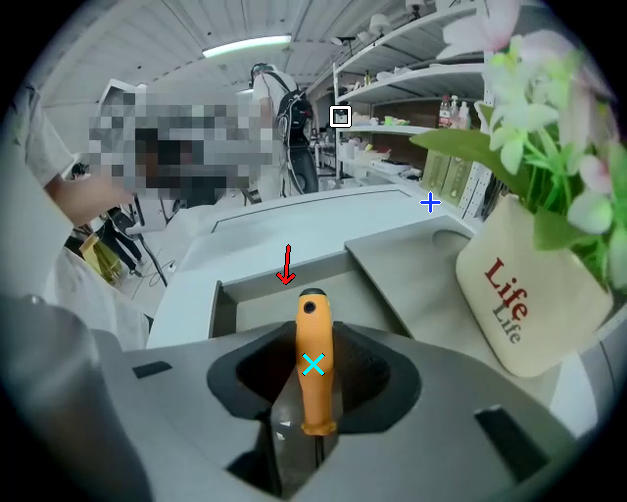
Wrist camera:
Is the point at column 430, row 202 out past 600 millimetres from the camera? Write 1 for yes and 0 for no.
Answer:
0
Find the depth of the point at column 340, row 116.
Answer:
~1424 millimetres
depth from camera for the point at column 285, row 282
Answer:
~152 millimetres
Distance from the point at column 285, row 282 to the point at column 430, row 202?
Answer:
~411 millimetres
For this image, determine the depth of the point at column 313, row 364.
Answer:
~89 millimetres
